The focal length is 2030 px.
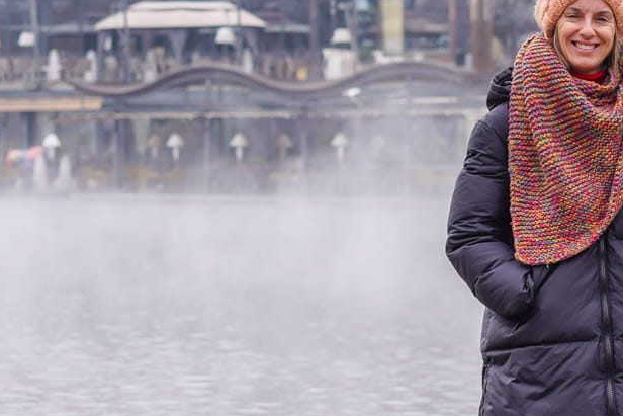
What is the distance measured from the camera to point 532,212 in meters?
4.85

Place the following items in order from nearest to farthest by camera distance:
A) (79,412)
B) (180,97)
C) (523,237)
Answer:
(523,237), (79,412), (180,97)

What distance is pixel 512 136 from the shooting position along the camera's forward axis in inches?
192

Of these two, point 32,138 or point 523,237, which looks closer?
point 523,237

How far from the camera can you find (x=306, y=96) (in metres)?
51.7

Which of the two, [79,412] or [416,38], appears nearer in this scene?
[79,412]

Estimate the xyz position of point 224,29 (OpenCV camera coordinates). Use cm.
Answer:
(-252, -513, 5838)

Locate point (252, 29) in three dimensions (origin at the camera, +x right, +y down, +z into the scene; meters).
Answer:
(-1.78, -5.36, 61.04)

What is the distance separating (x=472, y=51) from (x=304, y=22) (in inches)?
279

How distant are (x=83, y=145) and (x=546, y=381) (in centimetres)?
5588

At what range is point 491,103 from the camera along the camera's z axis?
5016 millimetres

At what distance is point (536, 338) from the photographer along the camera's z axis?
4.75m

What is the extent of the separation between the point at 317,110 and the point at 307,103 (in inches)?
13.9

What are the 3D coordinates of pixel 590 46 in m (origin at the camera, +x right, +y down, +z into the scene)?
(0.67, -0.39, 4.91)

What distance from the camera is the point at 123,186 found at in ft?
169

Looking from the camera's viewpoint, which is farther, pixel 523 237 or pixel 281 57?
pixel 281 57

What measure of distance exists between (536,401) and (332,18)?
5724cm

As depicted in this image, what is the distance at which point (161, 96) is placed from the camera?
5539 cm

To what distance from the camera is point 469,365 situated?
1350 centimetres

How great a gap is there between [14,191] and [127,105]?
17.3ft

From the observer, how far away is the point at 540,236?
4813 millimetres

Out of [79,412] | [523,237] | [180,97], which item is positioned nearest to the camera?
[523,237]

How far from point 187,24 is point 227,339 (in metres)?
42.9
